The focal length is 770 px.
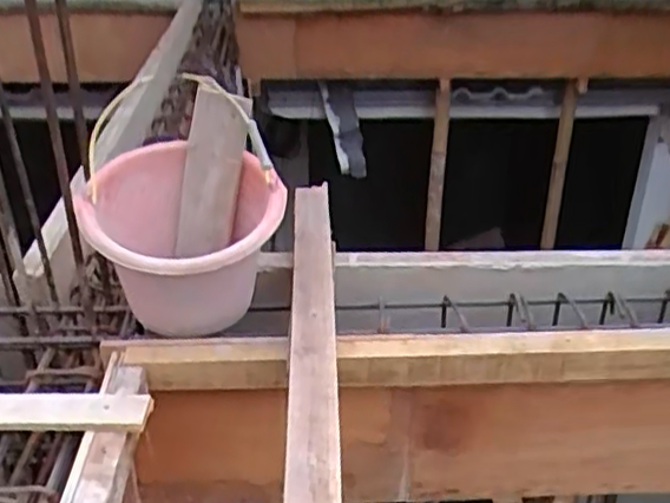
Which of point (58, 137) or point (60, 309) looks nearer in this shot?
point (58, 137)

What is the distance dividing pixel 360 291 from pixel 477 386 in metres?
0.236

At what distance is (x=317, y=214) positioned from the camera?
4.021 ft

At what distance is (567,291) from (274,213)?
21.19 inches

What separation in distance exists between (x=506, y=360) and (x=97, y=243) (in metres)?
0.568

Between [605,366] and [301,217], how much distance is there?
519mm

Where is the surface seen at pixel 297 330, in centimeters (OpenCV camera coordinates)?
(-4.9, 10.3, 101.2)

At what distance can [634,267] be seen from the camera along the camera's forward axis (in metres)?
1.273

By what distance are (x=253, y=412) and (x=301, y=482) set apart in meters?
0.331

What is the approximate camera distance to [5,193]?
1072 millimetres

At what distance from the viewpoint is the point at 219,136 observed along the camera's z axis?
1.062m

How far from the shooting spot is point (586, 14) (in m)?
2.528

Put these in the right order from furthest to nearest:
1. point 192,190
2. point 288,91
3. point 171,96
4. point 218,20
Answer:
point 288,91 > point 218,20 > point 171,96 > point 192,190

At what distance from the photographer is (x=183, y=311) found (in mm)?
1066

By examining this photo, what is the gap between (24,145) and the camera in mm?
1009

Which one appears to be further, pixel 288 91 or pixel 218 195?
pixel 288 91

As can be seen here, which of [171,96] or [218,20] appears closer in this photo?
[171,96]

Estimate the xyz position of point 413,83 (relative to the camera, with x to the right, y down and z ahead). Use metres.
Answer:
(0.286, -0.613, 2.799)

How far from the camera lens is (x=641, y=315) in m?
1.255

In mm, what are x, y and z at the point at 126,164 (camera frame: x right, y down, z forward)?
(-295, -123, 1101)

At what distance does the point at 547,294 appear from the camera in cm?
125.2

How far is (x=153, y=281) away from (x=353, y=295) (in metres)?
0.311

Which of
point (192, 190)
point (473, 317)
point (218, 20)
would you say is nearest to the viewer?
point (192, 190)
